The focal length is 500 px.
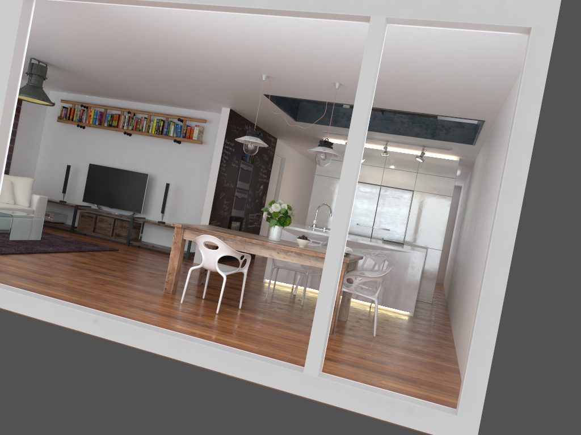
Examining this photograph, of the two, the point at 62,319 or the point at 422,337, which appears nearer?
the point at 62,319

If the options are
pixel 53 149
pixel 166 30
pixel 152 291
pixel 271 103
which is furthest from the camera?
pixel 53 149

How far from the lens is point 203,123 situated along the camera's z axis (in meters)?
8.65

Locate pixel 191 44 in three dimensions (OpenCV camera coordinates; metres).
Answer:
(-0.97, -1.70, 4.92)

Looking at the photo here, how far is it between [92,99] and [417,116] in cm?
588

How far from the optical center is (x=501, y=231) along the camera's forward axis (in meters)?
2.73

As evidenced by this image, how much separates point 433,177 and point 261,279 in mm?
3409

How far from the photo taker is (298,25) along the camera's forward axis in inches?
154

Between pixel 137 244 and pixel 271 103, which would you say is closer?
pixel 271 103

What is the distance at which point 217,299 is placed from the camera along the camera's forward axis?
5.42 m

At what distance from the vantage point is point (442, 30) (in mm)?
3506

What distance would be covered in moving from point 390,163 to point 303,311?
3967 millimetres

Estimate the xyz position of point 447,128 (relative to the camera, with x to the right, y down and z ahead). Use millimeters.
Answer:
(2274, -1287, 7292)

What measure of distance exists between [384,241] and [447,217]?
1716 mm

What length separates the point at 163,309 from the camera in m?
4.50

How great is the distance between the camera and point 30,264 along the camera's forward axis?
17.7ft

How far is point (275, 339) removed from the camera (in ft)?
13.8

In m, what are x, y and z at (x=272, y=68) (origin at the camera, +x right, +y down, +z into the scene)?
(-0.19, -1.55, 5.22)

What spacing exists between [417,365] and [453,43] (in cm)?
258

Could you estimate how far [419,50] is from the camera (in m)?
3.96

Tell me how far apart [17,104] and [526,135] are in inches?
348

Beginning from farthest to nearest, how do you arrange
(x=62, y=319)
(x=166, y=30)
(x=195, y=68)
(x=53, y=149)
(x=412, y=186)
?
1. (x=53, y=149)
2. (x=412, y=186)
3. (x=195, y=68)
4. (x=166, y=30)
5. (x=62, y=319)

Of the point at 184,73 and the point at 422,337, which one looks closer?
the point at 422,337
